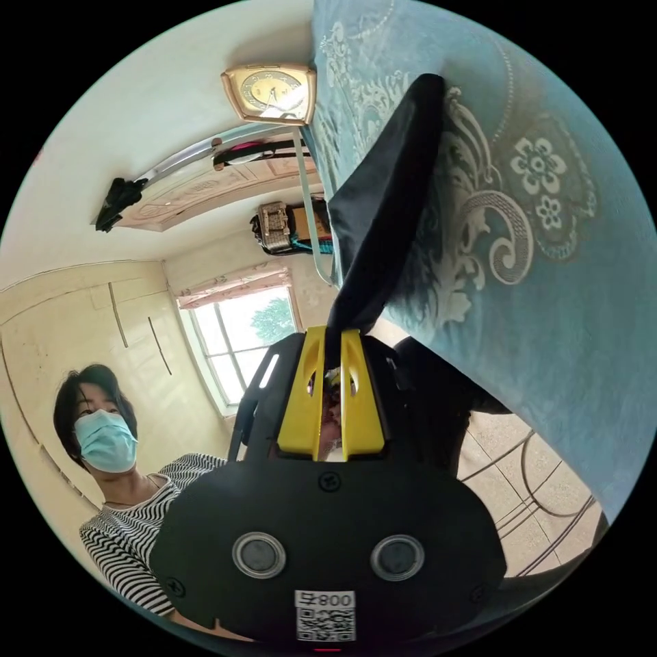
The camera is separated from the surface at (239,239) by 301.2 cm.
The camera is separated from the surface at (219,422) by 426.2 cm.
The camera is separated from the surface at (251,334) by 397.4 cm.
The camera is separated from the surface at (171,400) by 290.9 cm.
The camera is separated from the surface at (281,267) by 324.8 cm.
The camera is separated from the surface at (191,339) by 371.6 cm.
